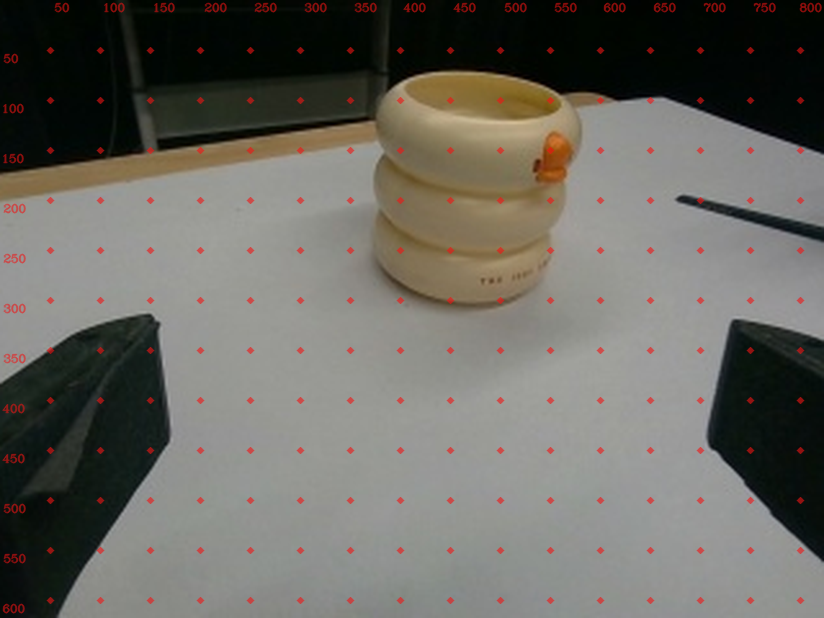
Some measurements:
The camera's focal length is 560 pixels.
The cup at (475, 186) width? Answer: approximately 3.8 inches
